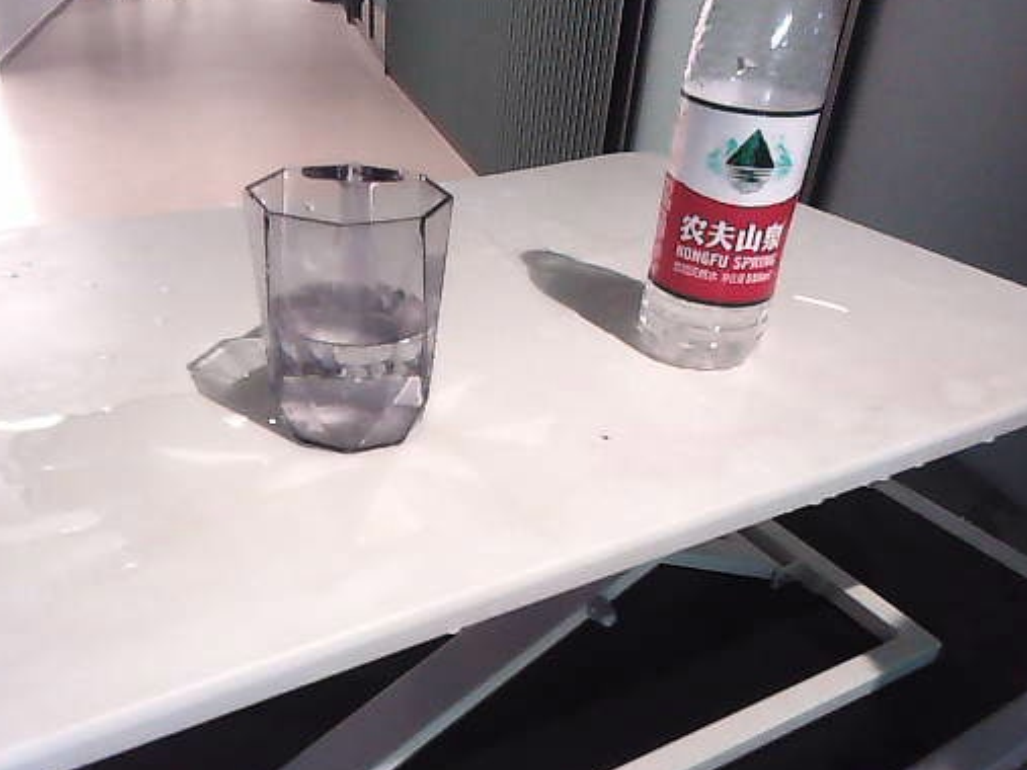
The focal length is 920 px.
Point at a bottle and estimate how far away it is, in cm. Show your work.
Location: (764, 41)
Edges: (671, 154), (801, 185)
Span in the image = √((801 − 671)² + (185 − 154)²) = 134 px
True span ≈ 6.3 cm
Distance from the camera = focal length × true span ÷ span in the image = 920 × 6.3 ÷ 134 = 43.3 cm
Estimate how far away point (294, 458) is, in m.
0.393
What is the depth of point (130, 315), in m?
0.507
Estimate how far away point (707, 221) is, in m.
0.440
